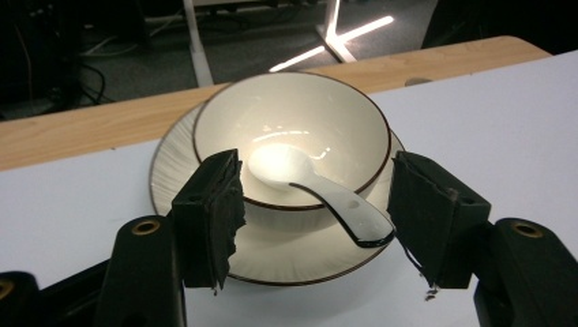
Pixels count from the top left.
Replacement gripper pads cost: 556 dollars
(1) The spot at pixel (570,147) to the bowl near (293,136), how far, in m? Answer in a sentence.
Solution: As the crow flies, the spot at pixel (570,147) to the bowl near (293,136) is 0.266 meters.
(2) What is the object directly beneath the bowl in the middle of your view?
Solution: It is a pale plate with a dark rim.
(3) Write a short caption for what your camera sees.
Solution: Tableware between gripper jaws
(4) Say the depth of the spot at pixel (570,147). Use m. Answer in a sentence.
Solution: The spot at pixel (570,147) appears at a camera distance of 0.276 meters.
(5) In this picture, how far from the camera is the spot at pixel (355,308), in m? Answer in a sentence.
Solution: The spot at pixel (355,308) is at a depth of 0.174 meters.
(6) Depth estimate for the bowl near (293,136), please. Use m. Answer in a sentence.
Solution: The camera sees the bowl near (293,136) at a depth of 0.222 meters.
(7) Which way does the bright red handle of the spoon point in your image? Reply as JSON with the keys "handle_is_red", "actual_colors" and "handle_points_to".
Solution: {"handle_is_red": false, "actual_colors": ["white", "black"], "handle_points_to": "lower right"}
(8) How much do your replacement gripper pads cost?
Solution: The replacement gripper pads cost 556 dollars.
